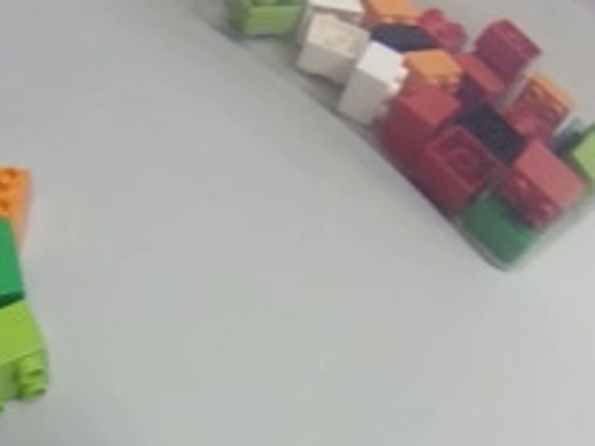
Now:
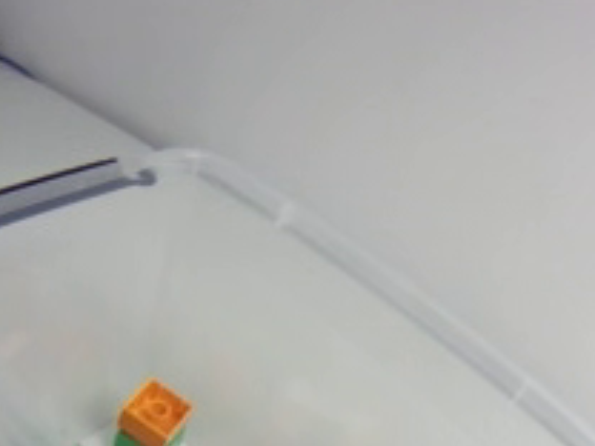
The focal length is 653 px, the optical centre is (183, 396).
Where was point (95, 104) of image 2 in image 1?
out of view
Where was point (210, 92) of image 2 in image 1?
out of view
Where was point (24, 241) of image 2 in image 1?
out of view
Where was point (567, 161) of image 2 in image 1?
out of view
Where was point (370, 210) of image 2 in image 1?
out of view
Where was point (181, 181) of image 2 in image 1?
out of view
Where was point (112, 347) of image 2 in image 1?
out of view
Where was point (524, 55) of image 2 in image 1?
out of view
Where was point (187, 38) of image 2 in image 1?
out of view
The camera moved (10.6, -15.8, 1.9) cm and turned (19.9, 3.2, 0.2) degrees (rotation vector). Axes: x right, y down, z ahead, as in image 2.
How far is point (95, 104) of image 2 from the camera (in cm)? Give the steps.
In image 1: out of view, so can't triangulate
Depth ≈ 75.2 cm
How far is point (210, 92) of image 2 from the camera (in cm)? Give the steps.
In image 1: out of view, so can't triangulate
Depth ≈ 62.5 cm
